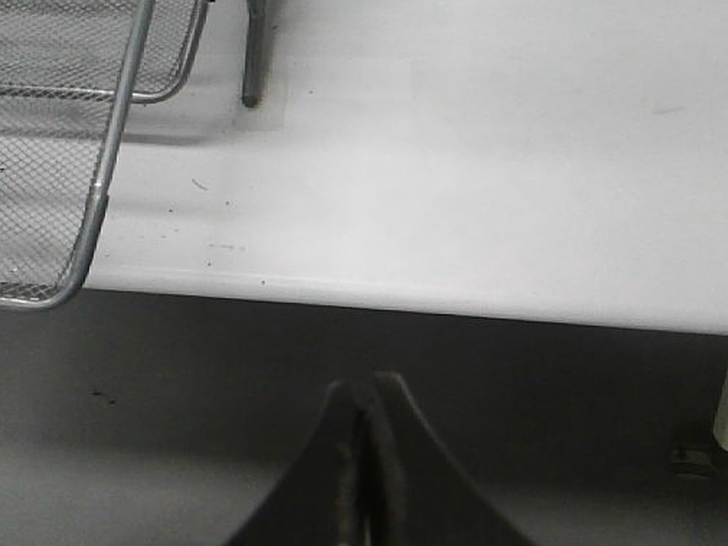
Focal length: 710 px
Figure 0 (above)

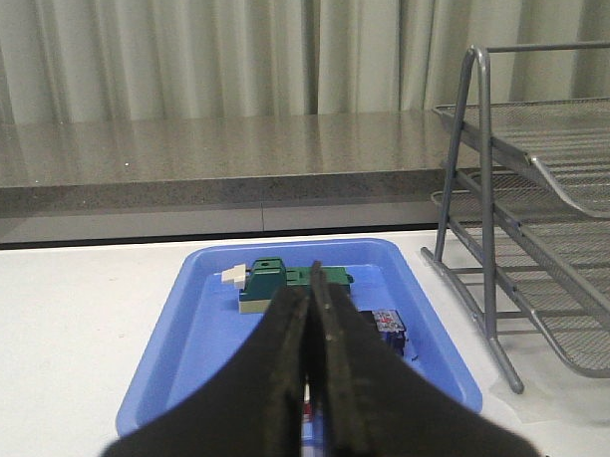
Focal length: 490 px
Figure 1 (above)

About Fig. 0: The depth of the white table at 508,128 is 41 centimetres.
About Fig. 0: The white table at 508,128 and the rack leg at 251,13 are 17 centimetres apart.
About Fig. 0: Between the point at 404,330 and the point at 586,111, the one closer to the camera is the point at 586,111.
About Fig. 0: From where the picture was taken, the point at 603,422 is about 110 centimetres away.
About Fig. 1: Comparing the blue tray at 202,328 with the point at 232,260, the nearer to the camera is the blue tray at 202,328.
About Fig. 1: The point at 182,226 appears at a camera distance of 73 centimetres.
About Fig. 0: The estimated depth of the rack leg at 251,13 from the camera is 42 centimetres.
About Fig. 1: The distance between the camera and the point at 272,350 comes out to 9 centimetres.
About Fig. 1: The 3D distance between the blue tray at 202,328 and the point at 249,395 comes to 45 centimetres.
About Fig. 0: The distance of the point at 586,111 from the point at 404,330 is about 76 centimetres.
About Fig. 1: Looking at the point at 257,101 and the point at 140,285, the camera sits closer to the point at 140,285.
